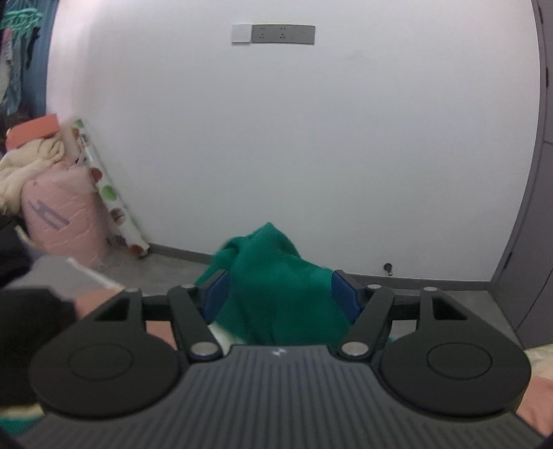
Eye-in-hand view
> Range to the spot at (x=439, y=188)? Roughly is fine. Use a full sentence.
Relative to the camera, the spot at (x=439, y=188) sits at a depth of 1.1 m.
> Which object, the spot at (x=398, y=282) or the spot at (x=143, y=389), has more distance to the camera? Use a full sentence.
Of the spot at (x=398, y=282) and the spot at (x=143, y=389), the more remote from the camera is the spot at (x=398, y=282).
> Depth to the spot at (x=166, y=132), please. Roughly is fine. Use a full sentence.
From where the picture was taken, the spot at (x=166, y=132) is about 1.2 m away.
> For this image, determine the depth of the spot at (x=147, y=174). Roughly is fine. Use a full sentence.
From the lens, the spot at (x=147, y=174) is about 1.3 m away.
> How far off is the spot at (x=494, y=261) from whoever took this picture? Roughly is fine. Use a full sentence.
Seen from the camera, the spot at (x=494, y=261) lies at a depth of 1.2 m.
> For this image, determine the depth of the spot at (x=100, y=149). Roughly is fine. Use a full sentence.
The spot at (x=100, y=149) has a depth from the camera of 1.2 m.
